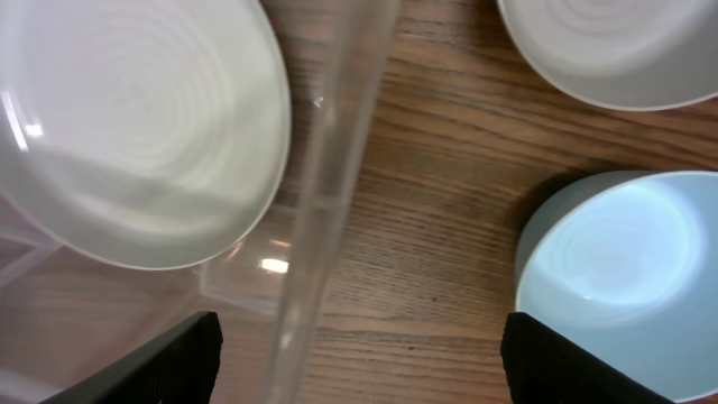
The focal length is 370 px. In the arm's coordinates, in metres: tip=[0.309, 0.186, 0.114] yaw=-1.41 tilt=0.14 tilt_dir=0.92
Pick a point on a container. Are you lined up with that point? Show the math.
Container: pixel (85, 308)
Going straight down, the gripper lands at: (377, 193)
Offset right in the picture ≈ -0.215 m
Offset up in the picture ≈ -0.099 m
Picture right, in the arm's axes = (cos(yaw), sin(yaw)) = (cos(-1.41), sin(-1.41)) = (0.160, -0.987)
Picture up, in the arm's axes = (-sin(yaw), cos(yaw)) = (0.987, 0.160)
Move = offset right × picture right + offset up × picture up = -0.215 × (0.160, -0.987) + (-0.099) × (0.987, 0.160) = (-0.132, 0.196) m
New position = tip + move = (0.309, 0.186) + (-0.132, 0.196) = (0.177, 0.382) m
Length of the move = √((-0.132)² + 0.196²) = 0.236 m
Lined up (within 0.02 m)? 0.236 ≥ 0.02, so no
